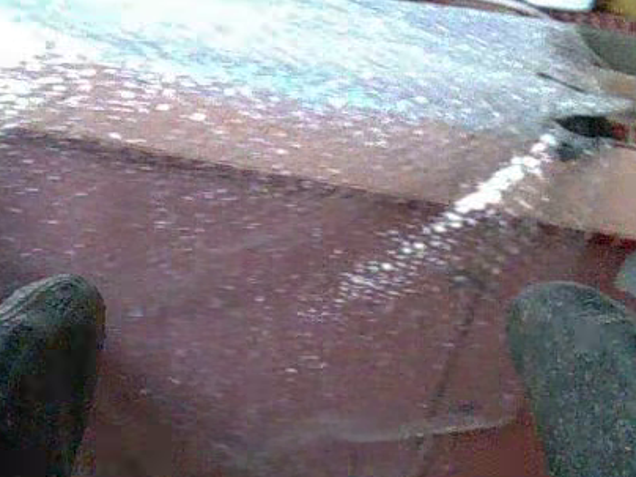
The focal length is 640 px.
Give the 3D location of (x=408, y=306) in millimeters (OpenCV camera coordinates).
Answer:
(67, 51, 492)

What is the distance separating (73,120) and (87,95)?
22 mm

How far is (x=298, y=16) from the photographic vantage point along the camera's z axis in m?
0.47

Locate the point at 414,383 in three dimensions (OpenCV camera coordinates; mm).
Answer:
(79, 120, 534)

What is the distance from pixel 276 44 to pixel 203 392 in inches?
12.14

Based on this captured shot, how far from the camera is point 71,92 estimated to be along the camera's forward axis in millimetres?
415

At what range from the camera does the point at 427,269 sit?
474 millimetres

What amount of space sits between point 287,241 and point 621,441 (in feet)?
1.32

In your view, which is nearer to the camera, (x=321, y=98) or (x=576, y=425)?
(x=576, y=425)

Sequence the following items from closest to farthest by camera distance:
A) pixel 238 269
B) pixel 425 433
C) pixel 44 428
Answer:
pixel 44 428 → pixel 238 269 → pixel 425 433

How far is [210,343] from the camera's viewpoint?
1.738 ft

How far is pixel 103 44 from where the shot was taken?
40.3 centimetres

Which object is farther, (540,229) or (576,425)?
(540,229)

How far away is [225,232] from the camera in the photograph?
473 mm

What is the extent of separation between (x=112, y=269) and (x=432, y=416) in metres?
0.30

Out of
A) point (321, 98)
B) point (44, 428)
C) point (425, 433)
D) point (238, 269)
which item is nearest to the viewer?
point (44, 428)

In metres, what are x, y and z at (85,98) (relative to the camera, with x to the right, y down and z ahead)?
(-0.157, -0.095, 0.416)

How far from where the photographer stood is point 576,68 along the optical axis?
464 millimetres

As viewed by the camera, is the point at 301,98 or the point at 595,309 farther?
the point at 301,98

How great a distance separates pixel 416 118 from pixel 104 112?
0.21 metres

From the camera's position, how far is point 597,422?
80 millimetres

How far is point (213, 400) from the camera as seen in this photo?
1.848ft
